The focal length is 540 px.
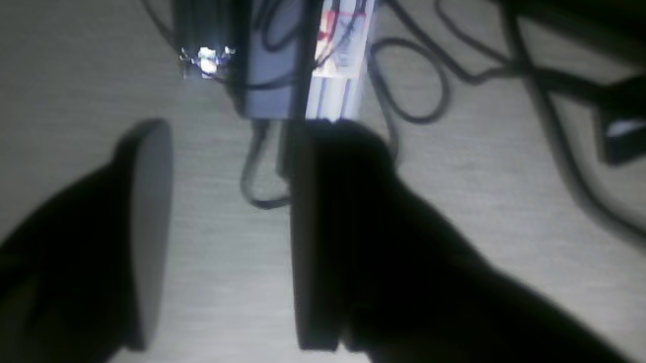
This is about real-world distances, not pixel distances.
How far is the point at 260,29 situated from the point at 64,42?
302mm

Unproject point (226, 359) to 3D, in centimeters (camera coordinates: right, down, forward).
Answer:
(-18.9, 34.4, 102.0)

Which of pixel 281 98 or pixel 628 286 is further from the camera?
pixel 628 286

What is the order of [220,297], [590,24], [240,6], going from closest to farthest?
[590,24], [240,6], [220,297]

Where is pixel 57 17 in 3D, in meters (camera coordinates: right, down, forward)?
(-0.355, -0.220, 0.674)

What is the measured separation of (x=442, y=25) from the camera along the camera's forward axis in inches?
28.03

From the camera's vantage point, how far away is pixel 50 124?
74.3 centimetres

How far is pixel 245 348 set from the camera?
3.322 feet

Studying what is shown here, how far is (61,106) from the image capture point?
0.733 meters

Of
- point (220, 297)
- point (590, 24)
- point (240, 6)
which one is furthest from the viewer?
point (220, 297)

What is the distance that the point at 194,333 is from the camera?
97.6 centimetres

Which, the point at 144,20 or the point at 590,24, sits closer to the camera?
the point at 590,24

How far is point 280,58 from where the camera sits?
0.610m

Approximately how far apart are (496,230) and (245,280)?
423 millimetres

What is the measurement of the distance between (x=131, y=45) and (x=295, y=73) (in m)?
0.255

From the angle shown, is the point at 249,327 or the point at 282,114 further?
the point at 249,327

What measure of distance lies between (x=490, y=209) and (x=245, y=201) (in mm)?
384

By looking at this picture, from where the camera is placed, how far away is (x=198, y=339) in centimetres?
98.5

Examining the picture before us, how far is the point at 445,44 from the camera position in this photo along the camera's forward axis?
0.725 meters

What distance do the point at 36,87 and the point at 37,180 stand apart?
154 millimetres

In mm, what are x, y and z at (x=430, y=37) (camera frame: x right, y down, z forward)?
(134, -185, 716)

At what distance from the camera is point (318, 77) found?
0.631 meters

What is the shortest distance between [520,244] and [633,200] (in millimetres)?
183
